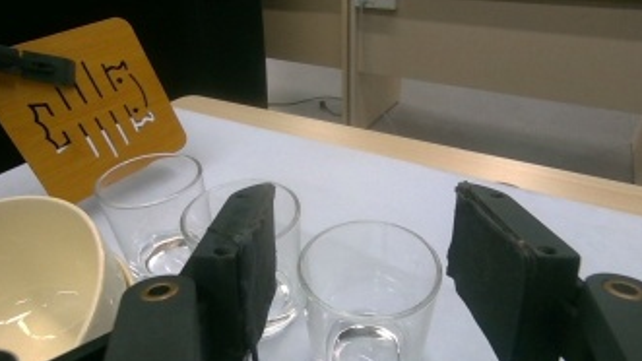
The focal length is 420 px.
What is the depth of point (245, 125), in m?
0.576
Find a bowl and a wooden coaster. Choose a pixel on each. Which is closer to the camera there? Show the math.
Bowl: pixel (22, 282), depth ≈ 21.0 cm
Wooden coaster: pixel (82, 127), depth ≈ 38.5 cm
Comparison: 21.0 < 38.5
Closer: bowl
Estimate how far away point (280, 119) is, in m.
0.633
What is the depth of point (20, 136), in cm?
35.3
